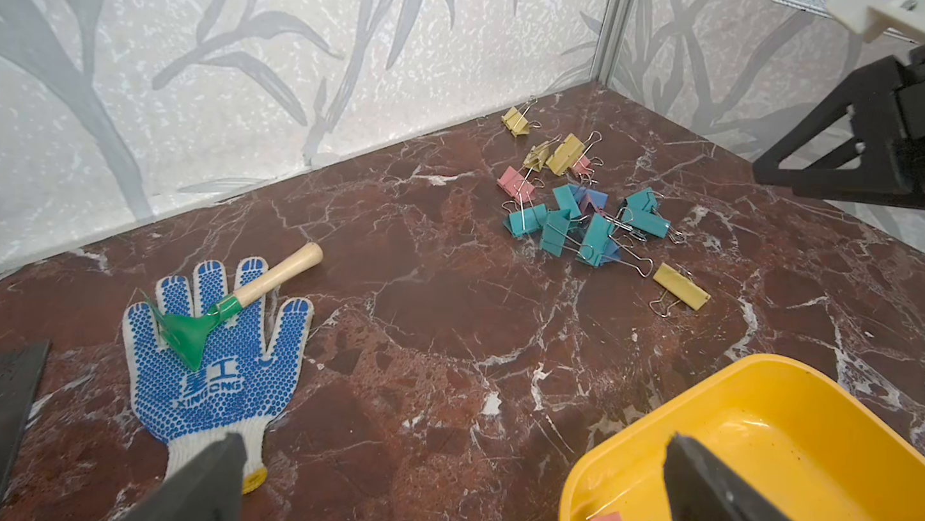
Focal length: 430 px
Query: The single yellow clip lands on which side, right or left, if the image is flipped top-to-bottom?
(A) right
(B) left
Result: (A) right
Query: If the robot shifts sideways to the camera's right, does it go toward or away from the single yellow clip?
(A) toward
(B) away from
Result: (A) toward
Query: Would taping a card over the right half of the image leave the box located at <802, 434> mostly uncovered?
(A) yes
(B) no
Result: (B) no
